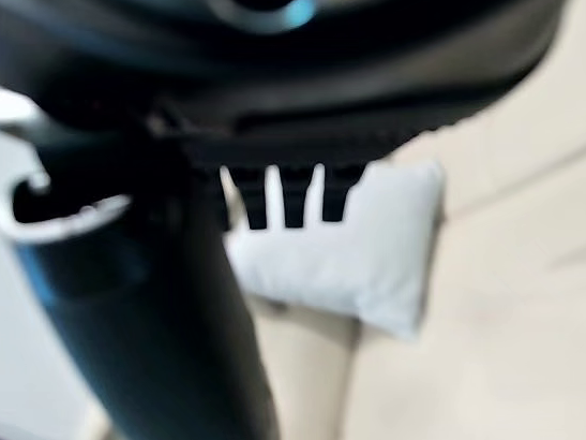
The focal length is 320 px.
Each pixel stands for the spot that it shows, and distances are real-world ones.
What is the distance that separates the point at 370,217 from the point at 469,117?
532mm

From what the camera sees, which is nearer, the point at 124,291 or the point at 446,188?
the point at 124,291

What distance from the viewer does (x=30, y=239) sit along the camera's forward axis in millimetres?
56

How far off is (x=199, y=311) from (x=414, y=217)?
1.814 feet

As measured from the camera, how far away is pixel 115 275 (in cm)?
6.1

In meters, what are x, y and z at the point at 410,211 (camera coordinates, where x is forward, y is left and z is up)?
(0.577, -0.209, 0.014)

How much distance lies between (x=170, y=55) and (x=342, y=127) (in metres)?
0.03

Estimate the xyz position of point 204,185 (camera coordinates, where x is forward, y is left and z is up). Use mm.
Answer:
(72, 20, 8)

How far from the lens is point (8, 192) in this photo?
6.0 cm

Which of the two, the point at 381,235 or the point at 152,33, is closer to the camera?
the point at 152,33

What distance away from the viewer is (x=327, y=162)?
7.7 centimetres

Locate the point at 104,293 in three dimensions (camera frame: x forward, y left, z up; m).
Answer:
(0.062, 0.036, -0.014)

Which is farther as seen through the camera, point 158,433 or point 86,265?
point 158,433

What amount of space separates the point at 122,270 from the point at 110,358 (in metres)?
0.02

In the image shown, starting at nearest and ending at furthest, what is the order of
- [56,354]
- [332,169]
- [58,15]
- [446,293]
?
[58,15], [332,169], [446,293], [56,354]

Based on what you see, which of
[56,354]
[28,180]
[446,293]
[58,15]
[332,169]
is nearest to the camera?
[58,15]

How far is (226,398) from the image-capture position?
0.09 metres

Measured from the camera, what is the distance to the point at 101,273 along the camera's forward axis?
6.0cm

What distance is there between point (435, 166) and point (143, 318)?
2.057 ft

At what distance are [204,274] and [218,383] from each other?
0.116ft

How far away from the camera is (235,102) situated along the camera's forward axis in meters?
0.05

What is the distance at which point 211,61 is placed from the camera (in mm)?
48

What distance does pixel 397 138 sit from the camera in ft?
0.22
